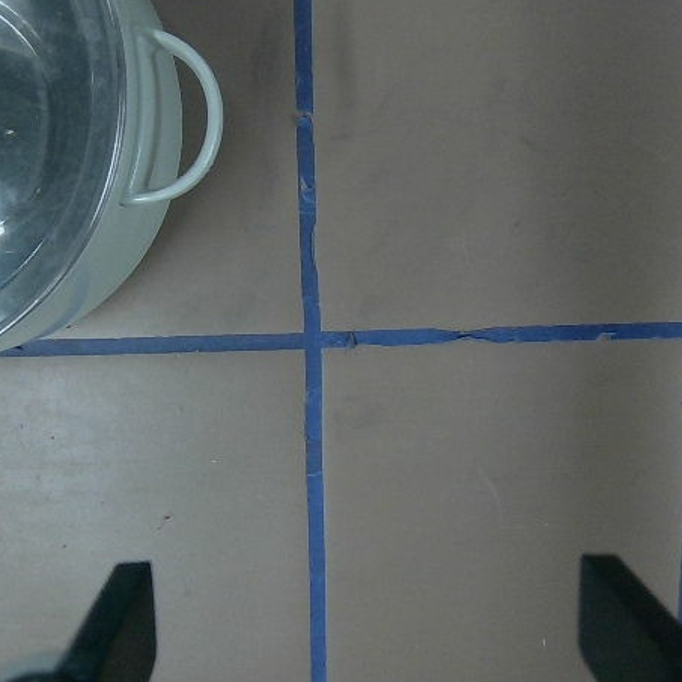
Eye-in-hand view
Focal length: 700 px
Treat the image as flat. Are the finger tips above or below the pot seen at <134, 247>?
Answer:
Below.
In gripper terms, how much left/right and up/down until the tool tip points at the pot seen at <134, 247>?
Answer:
0.095 metres to the left, 0.073 metres up.
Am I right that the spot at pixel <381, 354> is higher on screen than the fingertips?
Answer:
Yes.
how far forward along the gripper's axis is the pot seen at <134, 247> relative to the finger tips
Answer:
0.177 metres.
